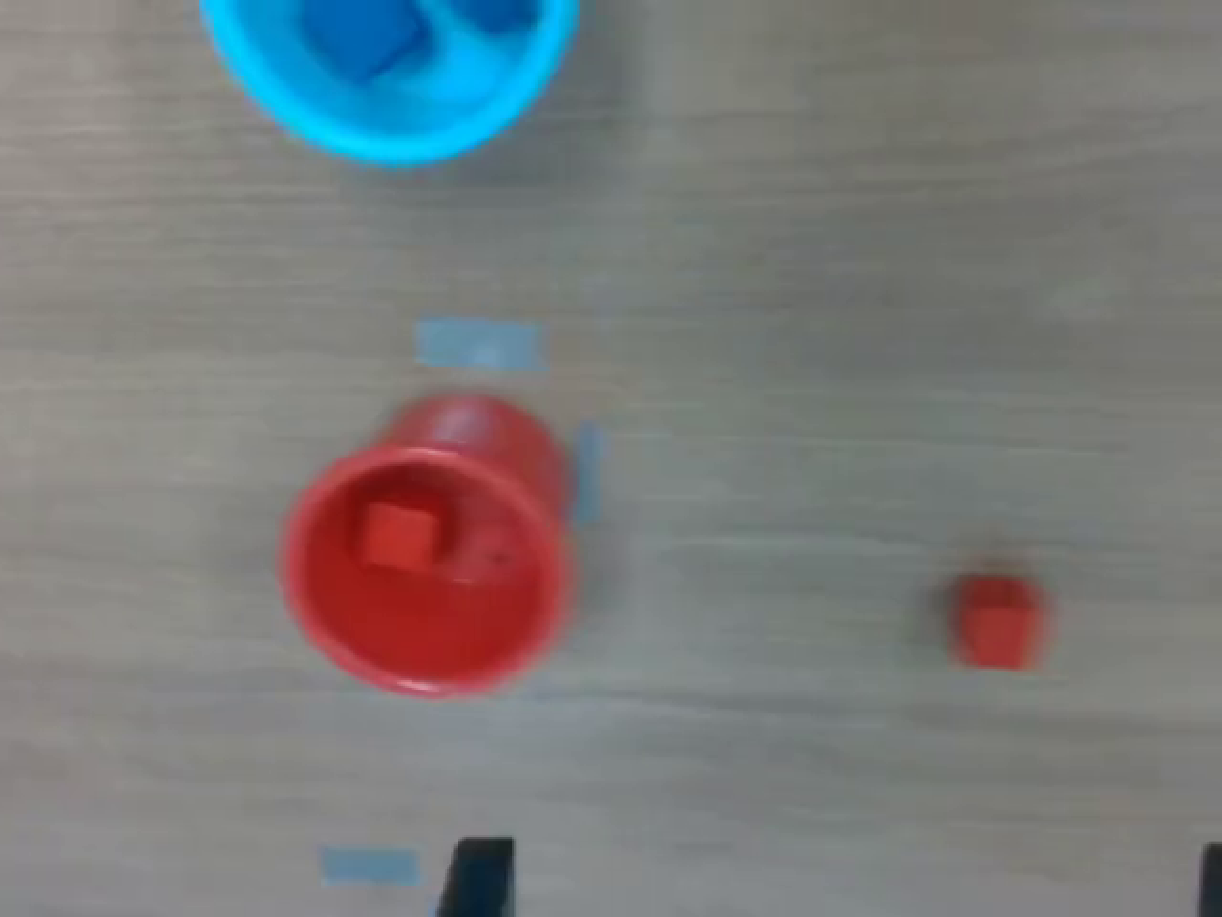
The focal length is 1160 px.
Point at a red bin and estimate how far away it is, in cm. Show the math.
Position in the image: (424, 652)
Endpoints: (424, 402), (424, 696)
Span in the image = 696 - 402 = 294 px
True span ≈ 10.2 cm
Depth = focal length × true span / span in the image = 1160 × 10.2 / 294 = 40.2 cm
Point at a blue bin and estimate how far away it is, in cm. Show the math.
Position in the image: (392, 123)
Endpoints: (241, 84), (547, 84)
Span in the image = 547 - 241 = 306 px
True span ≈ 8.3 cm
Depth = focal length × true span / span in the image = 1160 × 8.3 / 306 = 31.5 cm
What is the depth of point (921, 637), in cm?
45.6
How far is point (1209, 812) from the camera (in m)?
0.482
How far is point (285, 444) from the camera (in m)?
0.442
